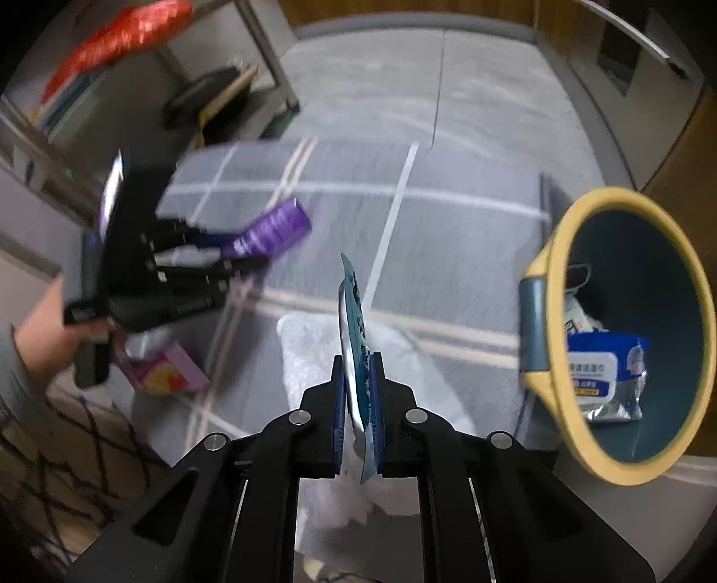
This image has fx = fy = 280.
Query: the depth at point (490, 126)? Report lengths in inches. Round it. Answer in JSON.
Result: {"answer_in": 21}
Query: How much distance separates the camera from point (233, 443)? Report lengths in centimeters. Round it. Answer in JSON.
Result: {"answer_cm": 7}
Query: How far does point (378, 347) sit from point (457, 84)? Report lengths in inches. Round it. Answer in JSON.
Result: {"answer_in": 33}
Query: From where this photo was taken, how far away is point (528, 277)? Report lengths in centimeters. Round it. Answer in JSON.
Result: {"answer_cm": 17}
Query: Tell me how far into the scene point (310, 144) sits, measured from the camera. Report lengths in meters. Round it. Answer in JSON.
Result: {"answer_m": 0.28}
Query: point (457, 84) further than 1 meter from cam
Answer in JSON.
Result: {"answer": false}
